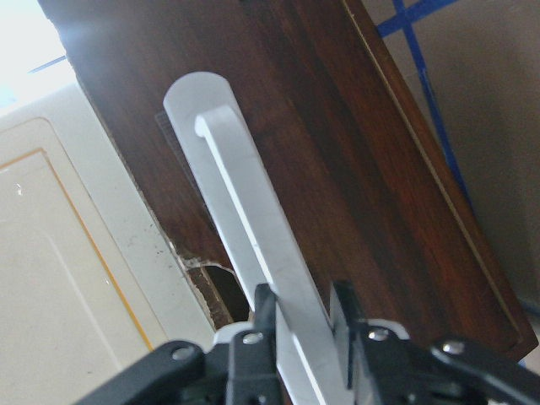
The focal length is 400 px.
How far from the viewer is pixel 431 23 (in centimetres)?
24.6

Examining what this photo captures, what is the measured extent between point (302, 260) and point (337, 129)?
15.9 cm

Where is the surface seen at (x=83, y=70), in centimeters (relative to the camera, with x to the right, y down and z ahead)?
(-12.4, -8.4, 25.2)

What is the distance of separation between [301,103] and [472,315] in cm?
20.0

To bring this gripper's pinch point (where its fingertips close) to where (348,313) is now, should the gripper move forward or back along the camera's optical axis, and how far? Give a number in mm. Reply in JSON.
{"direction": "back", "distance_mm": 35}

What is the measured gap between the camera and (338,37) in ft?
0.949

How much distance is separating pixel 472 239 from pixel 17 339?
0.316 m

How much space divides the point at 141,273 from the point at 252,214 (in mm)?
146

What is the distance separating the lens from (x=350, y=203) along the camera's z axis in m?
0.281

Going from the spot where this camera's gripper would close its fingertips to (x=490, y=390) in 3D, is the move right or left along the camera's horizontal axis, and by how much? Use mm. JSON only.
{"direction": "right", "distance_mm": 37}

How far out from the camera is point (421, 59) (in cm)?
27.0

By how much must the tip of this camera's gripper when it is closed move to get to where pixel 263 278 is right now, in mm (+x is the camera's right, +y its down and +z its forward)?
(-17, -7, 4)

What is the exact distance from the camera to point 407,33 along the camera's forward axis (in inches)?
10.56

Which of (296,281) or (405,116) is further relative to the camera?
(405,116)

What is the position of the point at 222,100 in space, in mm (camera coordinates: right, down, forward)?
(-23, -43, 170)

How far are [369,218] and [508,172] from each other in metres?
0.093

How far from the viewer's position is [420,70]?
0.276 meters

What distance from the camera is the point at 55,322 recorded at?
0.249 meters

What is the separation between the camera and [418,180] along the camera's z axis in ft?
0.955

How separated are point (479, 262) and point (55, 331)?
297 millimetres

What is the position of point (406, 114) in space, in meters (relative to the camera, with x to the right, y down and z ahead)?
(0.096, -0.064, 0.292)

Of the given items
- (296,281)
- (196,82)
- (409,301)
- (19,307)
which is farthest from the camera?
(409,301)

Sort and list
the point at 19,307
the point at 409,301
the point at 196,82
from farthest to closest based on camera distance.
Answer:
1. the point at 409,301
2. the point at 19,307
3. the point at 196,82

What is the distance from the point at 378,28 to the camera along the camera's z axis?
29.2 cm

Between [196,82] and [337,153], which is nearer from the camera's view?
[196,82]

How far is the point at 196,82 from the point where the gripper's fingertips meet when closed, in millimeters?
100

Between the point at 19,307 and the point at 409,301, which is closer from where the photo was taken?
the point at 19,307
